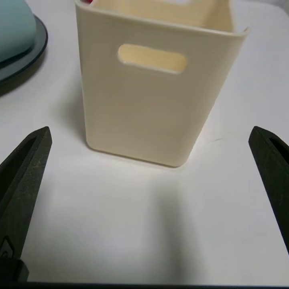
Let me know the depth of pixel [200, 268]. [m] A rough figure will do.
0.18 m from the camera.
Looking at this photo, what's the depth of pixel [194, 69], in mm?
The depth is 159 mm.
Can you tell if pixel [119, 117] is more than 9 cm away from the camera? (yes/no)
yes
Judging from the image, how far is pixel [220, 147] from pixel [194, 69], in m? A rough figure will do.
It comes to 0.13 m.
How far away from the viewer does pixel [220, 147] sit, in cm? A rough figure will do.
27 cm or so.
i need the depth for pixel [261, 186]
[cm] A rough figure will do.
It's roughly 24 cm from the lens.
